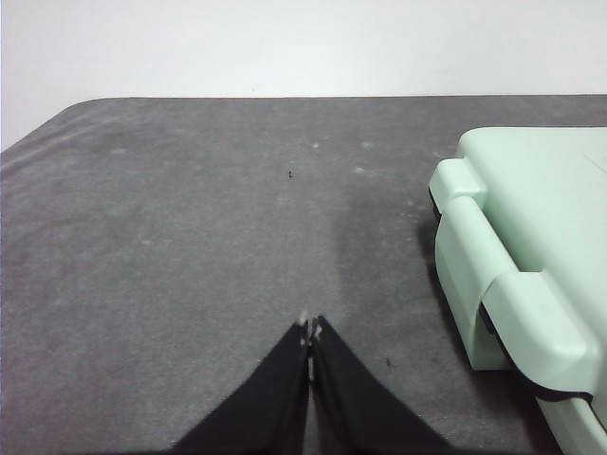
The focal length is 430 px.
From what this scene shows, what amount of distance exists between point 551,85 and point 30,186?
0.738m

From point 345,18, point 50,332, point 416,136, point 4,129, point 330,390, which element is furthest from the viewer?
point 4,129

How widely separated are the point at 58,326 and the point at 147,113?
16.76 inches

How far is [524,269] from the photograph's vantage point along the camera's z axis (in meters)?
0.217

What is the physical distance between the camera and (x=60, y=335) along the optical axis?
27.6 cm

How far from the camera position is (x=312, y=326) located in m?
0.118

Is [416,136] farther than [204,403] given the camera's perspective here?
Yes

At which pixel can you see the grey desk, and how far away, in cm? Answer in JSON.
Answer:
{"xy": [171, 247], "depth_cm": 35.2}

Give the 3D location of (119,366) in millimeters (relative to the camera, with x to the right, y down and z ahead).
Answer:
(-113, 82, 256)

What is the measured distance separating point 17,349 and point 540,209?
0.317 m

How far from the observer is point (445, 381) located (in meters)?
0.245

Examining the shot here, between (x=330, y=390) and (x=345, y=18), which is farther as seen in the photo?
(x=345, y=18)

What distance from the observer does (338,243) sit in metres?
0.357

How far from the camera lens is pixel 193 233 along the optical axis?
1.210ft

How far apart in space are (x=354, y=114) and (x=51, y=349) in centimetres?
48.1

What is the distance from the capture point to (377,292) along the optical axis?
0.307 meters

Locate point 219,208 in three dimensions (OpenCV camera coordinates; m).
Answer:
(-0.086, -0.019, 0.405)

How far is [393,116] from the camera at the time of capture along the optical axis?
61.1 centimetres
